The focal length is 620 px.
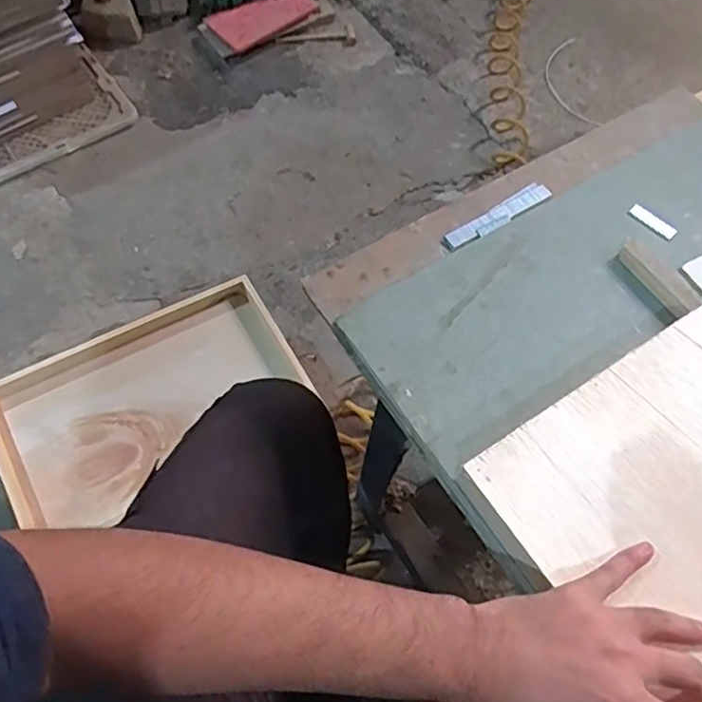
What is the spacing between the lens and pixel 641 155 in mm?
605

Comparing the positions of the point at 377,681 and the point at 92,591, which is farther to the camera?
the point at 377,681

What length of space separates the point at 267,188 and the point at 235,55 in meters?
0.336

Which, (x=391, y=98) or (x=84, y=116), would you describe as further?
(x=391, y=98)

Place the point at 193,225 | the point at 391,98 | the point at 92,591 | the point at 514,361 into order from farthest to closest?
the point at 391,98
the point at 193,225
the point at 514,361
the point at 92,591

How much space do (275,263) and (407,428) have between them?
0.675 metres

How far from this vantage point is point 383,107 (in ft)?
4.124

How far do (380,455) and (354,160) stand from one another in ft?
2.393

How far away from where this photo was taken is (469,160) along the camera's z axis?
121.7 centimetres

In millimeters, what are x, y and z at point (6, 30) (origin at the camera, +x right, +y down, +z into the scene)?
(-570, -530, 1010)

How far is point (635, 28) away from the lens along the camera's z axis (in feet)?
4.899

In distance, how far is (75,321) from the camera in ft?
3.269

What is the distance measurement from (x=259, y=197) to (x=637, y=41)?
101.0cm

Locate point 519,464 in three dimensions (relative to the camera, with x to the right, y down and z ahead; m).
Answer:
(0.112, 0.075, 0.412)

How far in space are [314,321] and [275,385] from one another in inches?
16.57

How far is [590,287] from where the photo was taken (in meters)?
0.531

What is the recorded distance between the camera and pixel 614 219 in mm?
564

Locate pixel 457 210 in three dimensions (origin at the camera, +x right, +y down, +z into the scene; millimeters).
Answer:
(96, -127, 560)

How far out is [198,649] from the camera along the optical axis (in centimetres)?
28.2

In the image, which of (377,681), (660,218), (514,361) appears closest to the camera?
(377,681)

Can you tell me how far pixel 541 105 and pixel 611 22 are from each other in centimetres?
44.1

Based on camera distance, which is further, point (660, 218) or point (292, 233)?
point (292, 233)

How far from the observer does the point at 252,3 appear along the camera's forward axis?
1.298 meters
